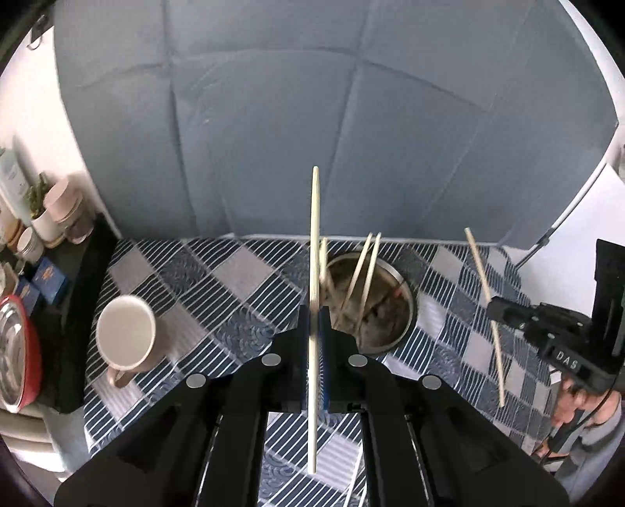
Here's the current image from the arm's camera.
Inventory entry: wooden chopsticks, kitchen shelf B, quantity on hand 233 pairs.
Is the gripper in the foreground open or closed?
Closed on a chopstick-like stick

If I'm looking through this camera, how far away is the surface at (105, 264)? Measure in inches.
The distance between the lens and the surface at (105, 264) is 12.6 inches.

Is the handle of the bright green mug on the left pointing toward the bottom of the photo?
The mug is white or cream, not green; its handle does point toward the bottom.

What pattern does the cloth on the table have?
It has a patchwork of dark and light diamond-shaped patches, many of them striped.

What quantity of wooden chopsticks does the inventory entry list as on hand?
The entry lists 233 pairs of wooden chopsticks on hand.

